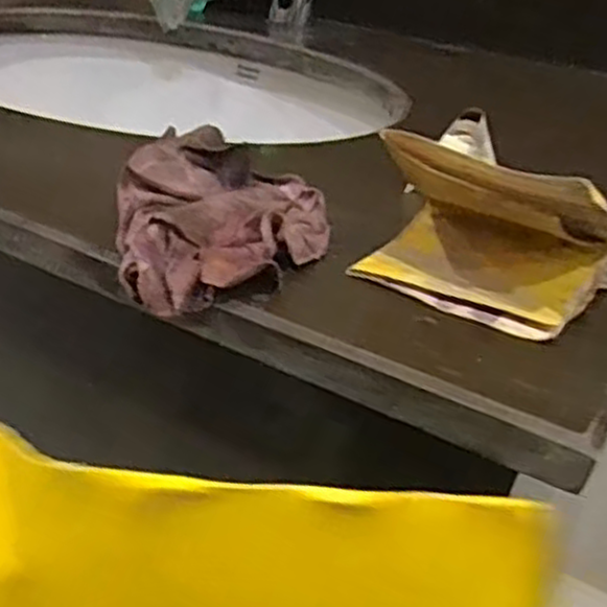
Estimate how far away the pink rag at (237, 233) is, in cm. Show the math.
Opposite edges: (115, 230), (331, 229)
Actual size ≈ 9.7 cm
Size in pixels = √((331 − 115)² + (230 − 229)²) = 216 px
Focal length ≈ 780 px
Depth = focal length × actual size / size in pixels = 780 × 9.7 / 216 = 35.0 cm
